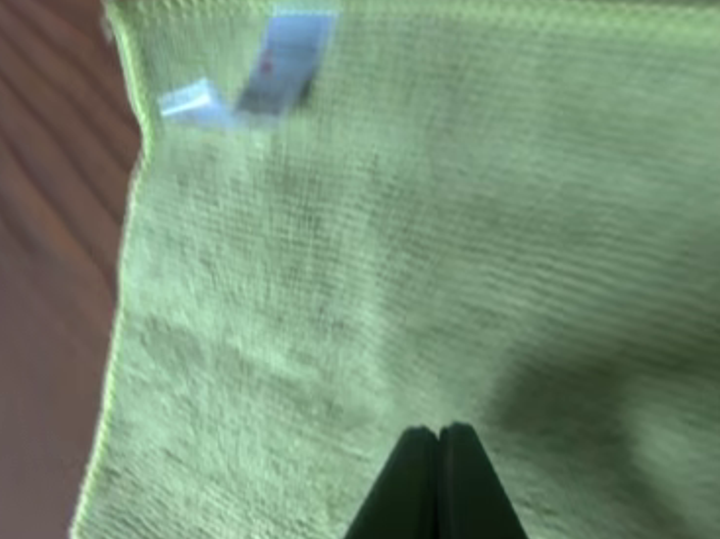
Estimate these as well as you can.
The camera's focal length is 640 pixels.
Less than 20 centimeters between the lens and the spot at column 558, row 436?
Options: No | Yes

Yes

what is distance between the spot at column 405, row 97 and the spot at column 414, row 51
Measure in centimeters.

0.9 centimeters

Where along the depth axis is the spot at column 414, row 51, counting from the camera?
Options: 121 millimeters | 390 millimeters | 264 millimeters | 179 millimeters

121 millimeters

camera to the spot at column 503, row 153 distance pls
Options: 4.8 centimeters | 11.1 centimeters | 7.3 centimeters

11.1 centimeters

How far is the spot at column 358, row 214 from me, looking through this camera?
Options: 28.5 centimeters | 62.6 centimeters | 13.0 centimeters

13.0 centimeters

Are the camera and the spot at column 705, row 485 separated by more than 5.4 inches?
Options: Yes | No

No

